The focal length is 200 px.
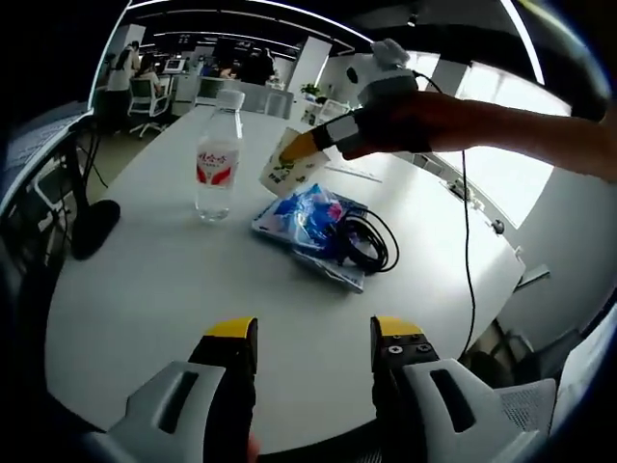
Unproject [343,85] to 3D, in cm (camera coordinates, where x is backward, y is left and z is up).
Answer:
(-452.4, -79.8, 396.1)

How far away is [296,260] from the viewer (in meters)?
0.265

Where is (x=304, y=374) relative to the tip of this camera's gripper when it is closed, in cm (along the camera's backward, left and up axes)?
(-3.2, 0.7, -8.5)

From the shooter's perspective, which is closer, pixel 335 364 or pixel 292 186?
pixel 335 364

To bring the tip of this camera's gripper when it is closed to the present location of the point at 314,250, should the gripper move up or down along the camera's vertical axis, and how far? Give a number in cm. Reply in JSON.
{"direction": "up", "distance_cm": 2.5}

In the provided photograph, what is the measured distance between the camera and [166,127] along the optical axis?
2.048m

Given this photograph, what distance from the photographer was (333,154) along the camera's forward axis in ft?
2.313

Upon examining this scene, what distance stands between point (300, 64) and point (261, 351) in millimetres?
6310

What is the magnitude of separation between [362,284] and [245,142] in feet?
1.629

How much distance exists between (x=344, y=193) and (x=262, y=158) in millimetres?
220

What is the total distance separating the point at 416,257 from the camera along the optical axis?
38.4 centimetres

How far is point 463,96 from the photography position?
1.903 meters

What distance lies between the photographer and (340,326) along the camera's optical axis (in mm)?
212

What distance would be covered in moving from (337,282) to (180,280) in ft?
0.632

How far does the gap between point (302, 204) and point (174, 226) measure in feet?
0.626

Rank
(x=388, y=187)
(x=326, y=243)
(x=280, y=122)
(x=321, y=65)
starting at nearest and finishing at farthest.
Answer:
(x=326, y=243) < (x=388, y=187) < (x=280, y=122) < (x=321, y=65)

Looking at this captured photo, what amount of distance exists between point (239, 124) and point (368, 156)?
825 millimetres

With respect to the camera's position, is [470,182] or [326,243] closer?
[326,243]

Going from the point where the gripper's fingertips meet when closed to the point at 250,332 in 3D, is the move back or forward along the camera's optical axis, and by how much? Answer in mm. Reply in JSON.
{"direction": "back", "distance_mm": 32}

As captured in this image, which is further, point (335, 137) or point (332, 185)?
point (332, 185)

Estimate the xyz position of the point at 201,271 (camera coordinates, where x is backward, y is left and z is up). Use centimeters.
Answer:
(-20.0, 12.6, -4.6)

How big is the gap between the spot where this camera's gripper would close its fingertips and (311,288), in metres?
0.117

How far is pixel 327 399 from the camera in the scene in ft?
0.462

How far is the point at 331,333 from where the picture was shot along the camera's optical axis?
0.662ft

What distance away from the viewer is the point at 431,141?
0.602 ft

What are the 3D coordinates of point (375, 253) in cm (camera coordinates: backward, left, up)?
(-33.8, -10.5, -4.0)

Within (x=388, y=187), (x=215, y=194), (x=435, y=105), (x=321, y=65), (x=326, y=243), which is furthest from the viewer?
(x=321, y=65)
